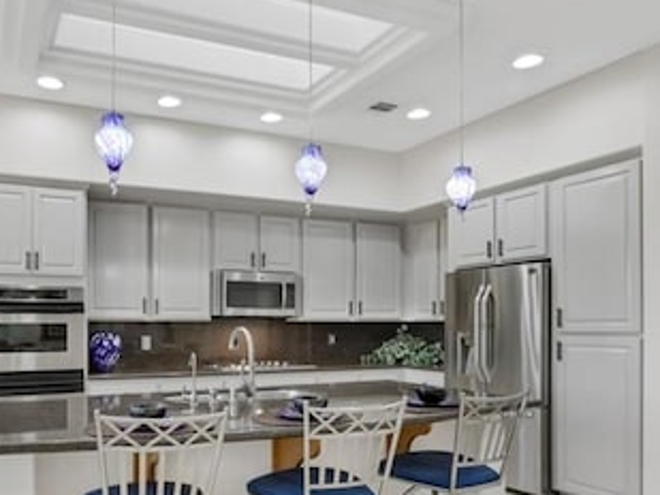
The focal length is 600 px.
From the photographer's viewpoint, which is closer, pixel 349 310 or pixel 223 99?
pixel 223 99

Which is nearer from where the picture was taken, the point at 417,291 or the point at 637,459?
the point at 637,459

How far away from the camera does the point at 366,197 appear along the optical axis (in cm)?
555

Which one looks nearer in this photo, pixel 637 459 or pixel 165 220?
pixel 637 459

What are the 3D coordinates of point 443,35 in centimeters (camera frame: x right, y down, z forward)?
(56, -111, 355)

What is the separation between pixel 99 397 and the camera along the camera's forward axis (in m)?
2.80

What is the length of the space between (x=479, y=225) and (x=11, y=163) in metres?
3.54

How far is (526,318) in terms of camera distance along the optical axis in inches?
176

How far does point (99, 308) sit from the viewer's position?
14.7 ft

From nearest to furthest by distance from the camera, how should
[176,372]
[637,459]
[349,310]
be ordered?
1. [637,459]
2. [176,372]
3. [349,310]

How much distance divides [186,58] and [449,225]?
8.12 ft

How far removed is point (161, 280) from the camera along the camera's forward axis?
4796mm

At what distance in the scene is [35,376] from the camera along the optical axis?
12.7ft

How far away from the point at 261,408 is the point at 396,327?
387cm

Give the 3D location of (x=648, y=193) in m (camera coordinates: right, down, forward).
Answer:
(1.80, -0.28, 3.93)

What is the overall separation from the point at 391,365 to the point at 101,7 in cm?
399

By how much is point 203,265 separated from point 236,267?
30 centimetres

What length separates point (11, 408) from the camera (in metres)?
2.48

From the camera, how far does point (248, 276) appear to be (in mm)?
5104

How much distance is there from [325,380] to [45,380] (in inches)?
94.1

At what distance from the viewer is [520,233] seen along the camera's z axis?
15.5 feet

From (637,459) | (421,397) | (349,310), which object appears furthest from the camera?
(349,310)

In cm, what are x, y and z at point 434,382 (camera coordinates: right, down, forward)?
(88, 121, 535)
